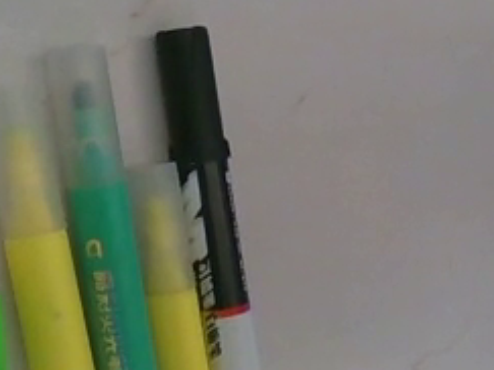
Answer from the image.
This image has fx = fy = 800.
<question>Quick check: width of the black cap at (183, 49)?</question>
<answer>Probably around 1.5 cm.</answer>
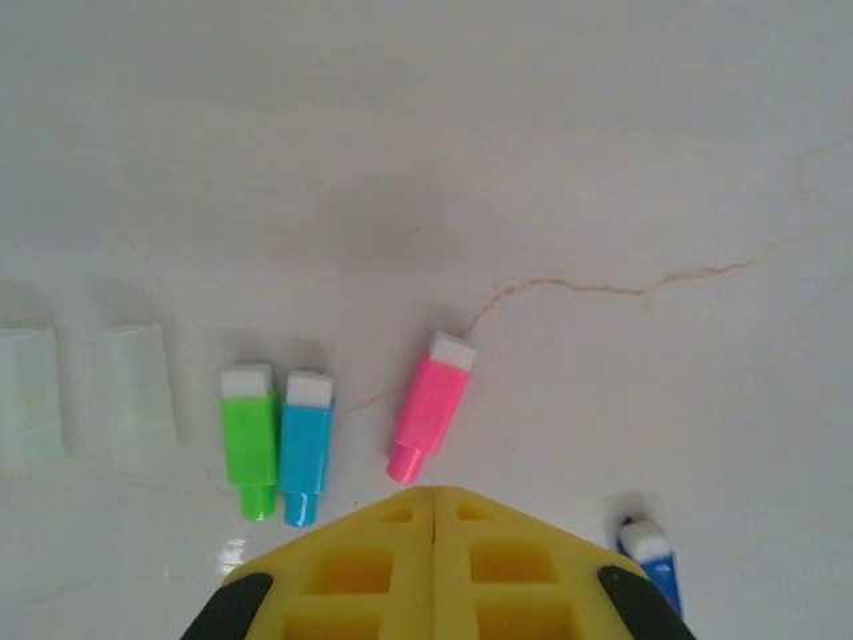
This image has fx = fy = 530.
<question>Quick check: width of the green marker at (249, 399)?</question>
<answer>Probably around 1.3 cm.</answer>
